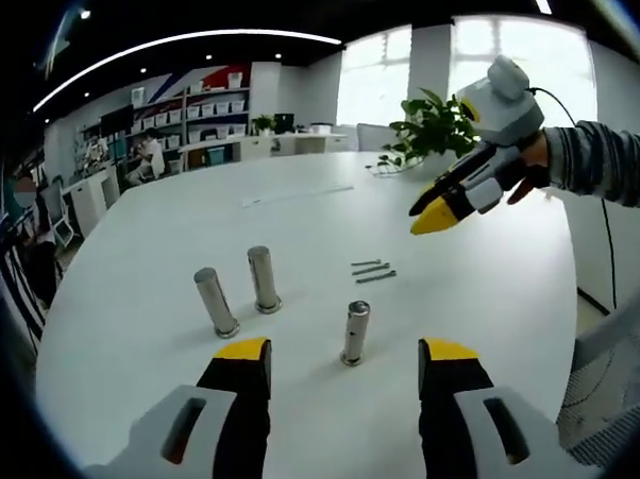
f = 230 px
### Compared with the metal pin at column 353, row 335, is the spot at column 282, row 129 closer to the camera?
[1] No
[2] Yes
1

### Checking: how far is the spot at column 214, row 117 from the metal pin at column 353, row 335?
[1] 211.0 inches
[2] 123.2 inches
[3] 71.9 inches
1

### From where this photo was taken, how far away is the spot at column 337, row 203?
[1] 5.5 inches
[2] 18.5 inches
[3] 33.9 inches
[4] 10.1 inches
2

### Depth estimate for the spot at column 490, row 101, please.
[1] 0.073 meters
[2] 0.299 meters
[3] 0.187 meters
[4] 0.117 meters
4

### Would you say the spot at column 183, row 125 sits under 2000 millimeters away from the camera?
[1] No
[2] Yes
1

